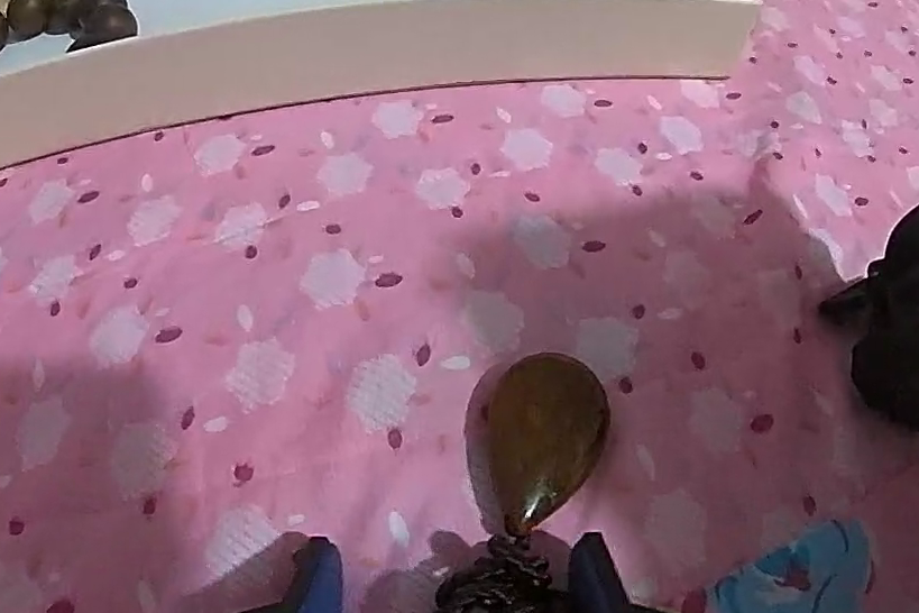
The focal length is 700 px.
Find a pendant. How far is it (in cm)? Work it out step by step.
Position in the image: (529, 506)
Endpoints: (479, 441), (603, 450)
Apparent size = sqrt((603 - 479)**2 + (450 - 441)**2) = 124 px
True size ~ 2.5 cm
Depth = focal length * true size / apparent size = 700 * 2.5 / 124 = 14.1 cm
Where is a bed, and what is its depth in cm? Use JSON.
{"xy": [5, 400], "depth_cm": 13.9}
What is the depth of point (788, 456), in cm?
14.4
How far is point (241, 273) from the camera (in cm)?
16.0
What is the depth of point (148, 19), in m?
0.219
